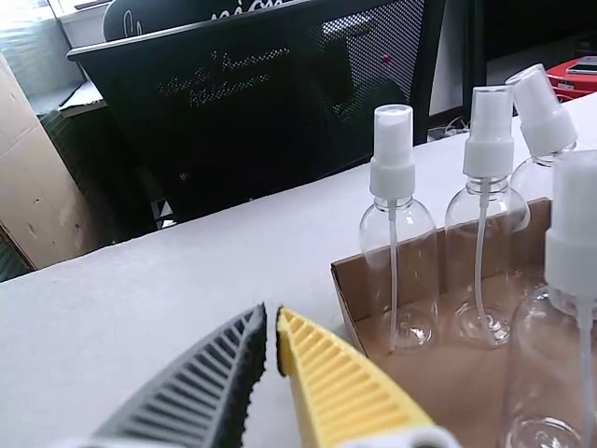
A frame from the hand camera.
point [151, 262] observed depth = 40 cm.
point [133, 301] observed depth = 36 cm.
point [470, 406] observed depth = 24 cm.
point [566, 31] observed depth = 158 cm.
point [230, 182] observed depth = 61 cm.
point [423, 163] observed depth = 47 cm.
